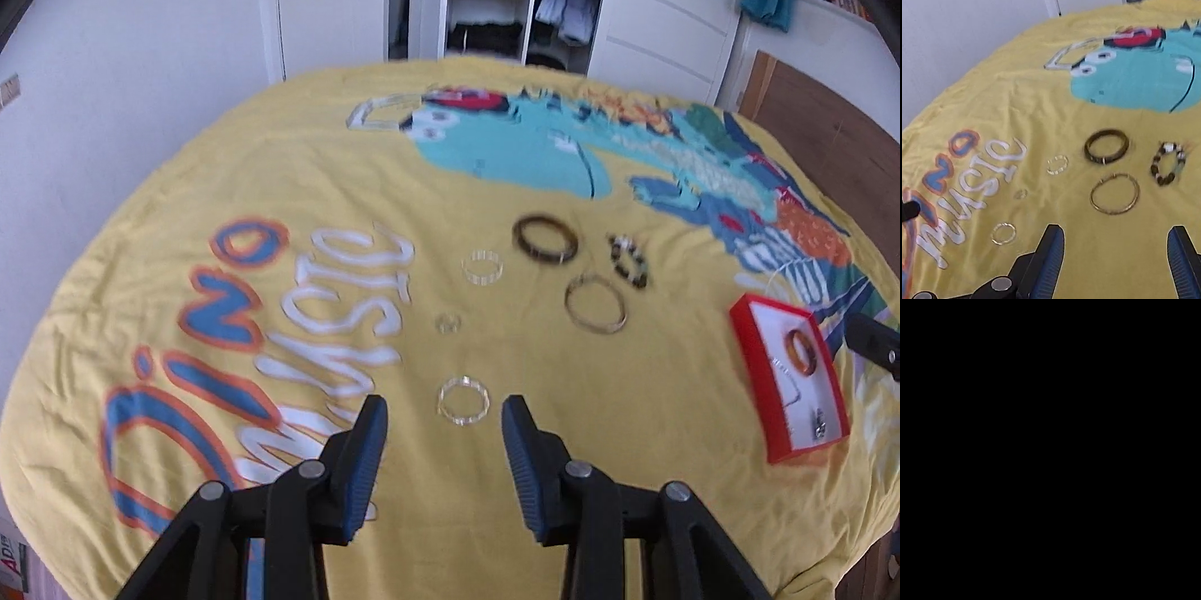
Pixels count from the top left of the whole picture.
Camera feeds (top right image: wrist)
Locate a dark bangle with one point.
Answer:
(1106, 146)

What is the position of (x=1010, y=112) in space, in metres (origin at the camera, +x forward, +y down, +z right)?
(0.628, -0.083, -0.096)

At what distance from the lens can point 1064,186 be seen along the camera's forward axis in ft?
1.39

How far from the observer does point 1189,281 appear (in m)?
0.07

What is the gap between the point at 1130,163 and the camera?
408 mm

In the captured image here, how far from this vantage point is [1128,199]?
363 millimetres

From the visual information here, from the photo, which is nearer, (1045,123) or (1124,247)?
(1124,247)

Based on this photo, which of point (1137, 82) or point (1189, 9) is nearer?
point (1137, 82)

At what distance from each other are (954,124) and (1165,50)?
590 mm

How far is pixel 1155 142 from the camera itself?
41.9cm

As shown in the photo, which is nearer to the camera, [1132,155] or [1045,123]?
[1132,155]

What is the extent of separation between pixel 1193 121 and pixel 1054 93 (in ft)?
1.08

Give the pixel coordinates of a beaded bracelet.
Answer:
(1168, 163)

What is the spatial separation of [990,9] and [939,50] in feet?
1.76

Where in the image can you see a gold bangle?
[1115, 193]

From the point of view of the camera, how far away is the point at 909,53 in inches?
57.17

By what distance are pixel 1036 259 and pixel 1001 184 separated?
391 millimetres

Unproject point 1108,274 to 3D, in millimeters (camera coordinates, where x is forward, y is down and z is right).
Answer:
(292, 146, 61)

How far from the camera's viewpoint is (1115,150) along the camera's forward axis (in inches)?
17.27

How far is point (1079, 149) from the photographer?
1.549 ft
